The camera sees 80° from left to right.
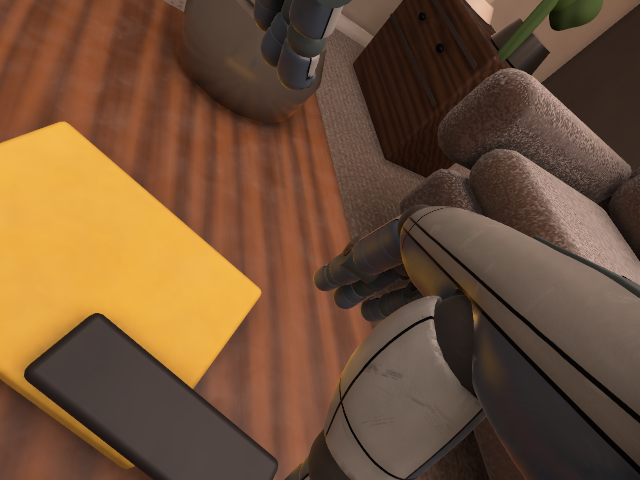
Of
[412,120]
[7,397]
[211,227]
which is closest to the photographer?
[7,397]

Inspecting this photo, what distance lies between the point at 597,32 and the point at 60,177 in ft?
13.843

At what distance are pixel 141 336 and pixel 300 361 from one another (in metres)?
0.200

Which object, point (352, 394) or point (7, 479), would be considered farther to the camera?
point (7, 479)

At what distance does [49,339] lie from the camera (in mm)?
310

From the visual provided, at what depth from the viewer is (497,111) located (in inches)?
44.14

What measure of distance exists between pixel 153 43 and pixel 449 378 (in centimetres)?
72.1

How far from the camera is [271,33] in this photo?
14.5 centimetres

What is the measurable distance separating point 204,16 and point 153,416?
544 mm

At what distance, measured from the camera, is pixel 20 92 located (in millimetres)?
440

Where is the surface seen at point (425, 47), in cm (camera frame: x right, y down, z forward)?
(56.6, -103.4, 202.8)

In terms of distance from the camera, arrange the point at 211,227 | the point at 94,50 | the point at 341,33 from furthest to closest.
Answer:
the point at 341,33 → the point at 94,50 → the point at 211,227

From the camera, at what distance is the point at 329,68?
2.327 m

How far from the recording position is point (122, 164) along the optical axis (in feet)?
1.548

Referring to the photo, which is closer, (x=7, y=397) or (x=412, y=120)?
(x=7, y=397)

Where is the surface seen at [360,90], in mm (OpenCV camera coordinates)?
(261, -965, 2439)

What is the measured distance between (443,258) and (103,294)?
0.350 m

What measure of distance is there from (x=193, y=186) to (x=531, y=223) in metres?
0.887

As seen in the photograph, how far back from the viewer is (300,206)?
0.635 metres

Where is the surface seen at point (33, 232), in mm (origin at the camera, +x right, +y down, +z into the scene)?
(-261, -7, 344)

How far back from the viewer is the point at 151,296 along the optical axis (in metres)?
0.378

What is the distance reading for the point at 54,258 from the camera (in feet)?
1.125

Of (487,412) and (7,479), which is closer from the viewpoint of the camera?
(487,412)
